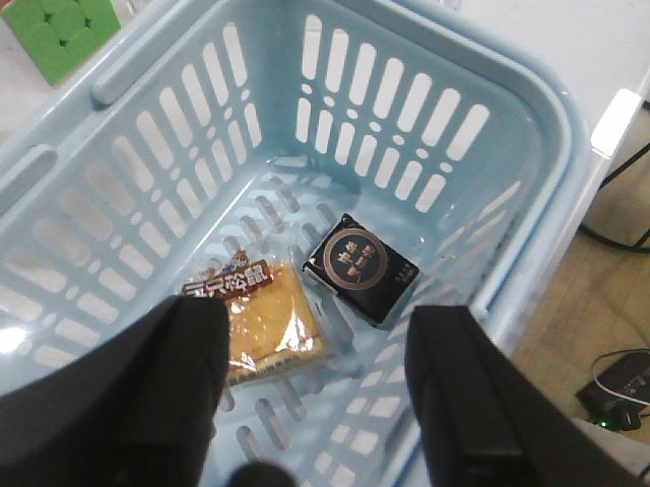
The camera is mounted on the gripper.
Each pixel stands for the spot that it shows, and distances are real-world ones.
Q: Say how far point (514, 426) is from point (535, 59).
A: 0.225 m
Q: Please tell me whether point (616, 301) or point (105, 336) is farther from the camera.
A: point (616, 301)
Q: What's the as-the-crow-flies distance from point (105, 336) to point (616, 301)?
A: 1.227 m
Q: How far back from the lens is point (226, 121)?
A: 0.352 m
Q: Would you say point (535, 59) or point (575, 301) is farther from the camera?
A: point (575, 301)
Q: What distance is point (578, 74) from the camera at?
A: 0.494 m
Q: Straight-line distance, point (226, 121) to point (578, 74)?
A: 0.356 m
